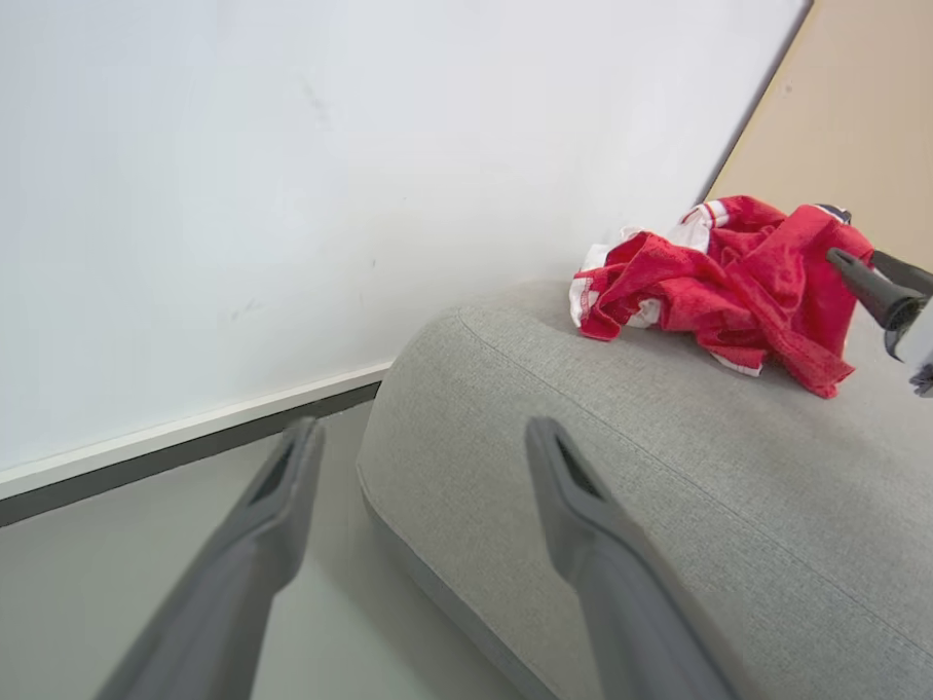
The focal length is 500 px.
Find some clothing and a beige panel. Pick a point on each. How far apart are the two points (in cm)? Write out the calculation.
Clothing: pixel (722, 279), depth ≈ 41.6 cm
Beige panel: pixel (907, 102), depth ≈ 116.1 cm
Offset across the image ≈ 113.8 cm
Depth offset = 116.1 - 41.6 = 74.5 cm
Straight-line distance = √(offset across the image² + depth offset²) = √(113.8² + 74.5²) = 136.0 cm
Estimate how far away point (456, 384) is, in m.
0.436
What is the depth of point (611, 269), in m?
0.417
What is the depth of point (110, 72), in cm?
36.7
